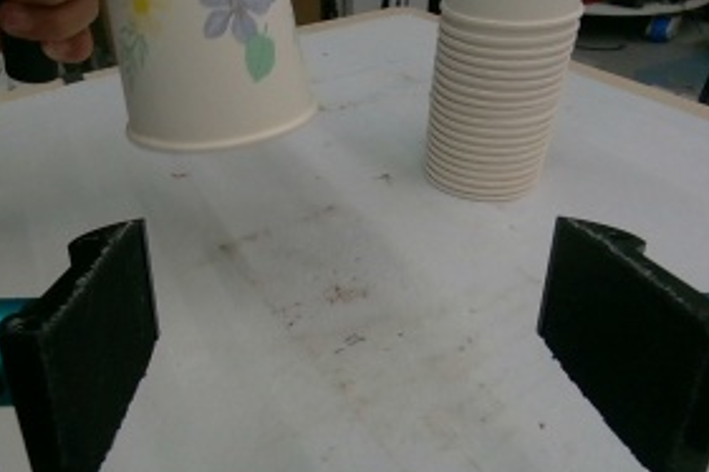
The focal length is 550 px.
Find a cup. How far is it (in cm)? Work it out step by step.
Pixel: (218, 92)
Edges: (121, 71), (295, 41)
Size in pixels = √((295 − 121)² + (71 − 41)²) = 177 px
Real size ≈ 5.8 cm
Distance from the camera = focal length × real size / size in pixels = 550 × 5.8 / 177 = 18.0 cm
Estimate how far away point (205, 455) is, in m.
0.205
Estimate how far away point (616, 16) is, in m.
2.680
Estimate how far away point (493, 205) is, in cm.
32.4
